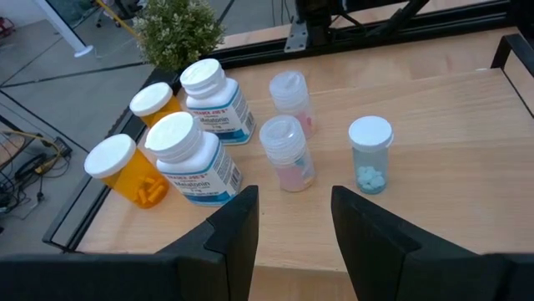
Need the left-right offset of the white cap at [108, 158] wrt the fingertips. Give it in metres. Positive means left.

+0.14

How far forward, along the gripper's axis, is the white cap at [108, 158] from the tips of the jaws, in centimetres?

11

